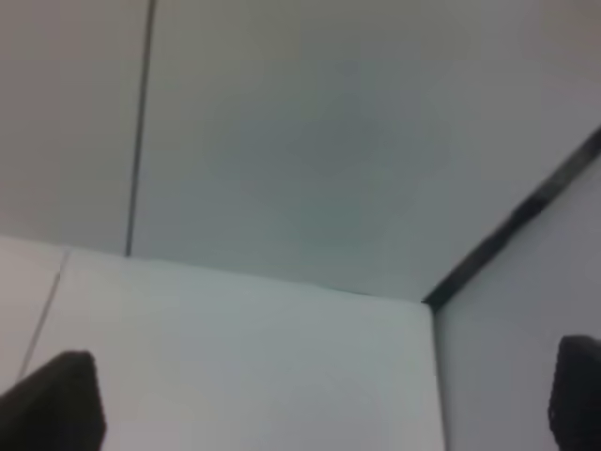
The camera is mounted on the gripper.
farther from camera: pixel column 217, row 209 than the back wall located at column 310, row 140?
Yep.

